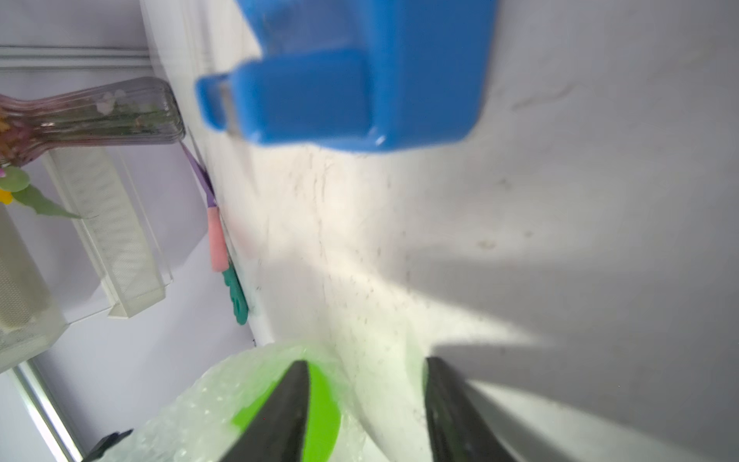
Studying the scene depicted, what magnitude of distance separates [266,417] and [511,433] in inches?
2.78

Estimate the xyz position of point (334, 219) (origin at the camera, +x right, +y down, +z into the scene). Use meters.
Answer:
(-0.016, -0.005, 0.121)

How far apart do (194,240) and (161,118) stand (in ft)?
1.089

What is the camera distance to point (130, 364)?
61.4 cm

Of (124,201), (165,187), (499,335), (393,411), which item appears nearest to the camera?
(499,335)

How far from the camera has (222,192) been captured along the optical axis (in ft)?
1.171

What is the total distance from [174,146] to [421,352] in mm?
760

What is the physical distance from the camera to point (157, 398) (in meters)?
0.654

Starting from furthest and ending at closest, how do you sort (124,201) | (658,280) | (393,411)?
1. (124,201)
2. (393,411)
3. (658,280)

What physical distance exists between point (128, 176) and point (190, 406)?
660 mm

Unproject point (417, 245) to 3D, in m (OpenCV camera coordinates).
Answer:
(0.015, 0.004, 0.084)

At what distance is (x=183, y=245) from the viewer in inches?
25.95

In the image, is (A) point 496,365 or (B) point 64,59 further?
(B) point 64,59

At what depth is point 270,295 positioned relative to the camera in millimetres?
313

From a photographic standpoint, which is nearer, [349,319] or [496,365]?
[496,365]

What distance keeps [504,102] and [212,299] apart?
32.64 inches

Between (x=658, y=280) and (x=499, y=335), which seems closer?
(x=658, y=280)

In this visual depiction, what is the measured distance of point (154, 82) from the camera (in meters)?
0.425

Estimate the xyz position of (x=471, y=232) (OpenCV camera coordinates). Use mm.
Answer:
(26, 0, 67)

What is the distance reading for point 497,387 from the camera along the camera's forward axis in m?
0.077

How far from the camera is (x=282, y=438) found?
6.9 cm

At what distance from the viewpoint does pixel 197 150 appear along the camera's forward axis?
420 millimetres

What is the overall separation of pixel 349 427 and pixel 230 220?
30.3 cm
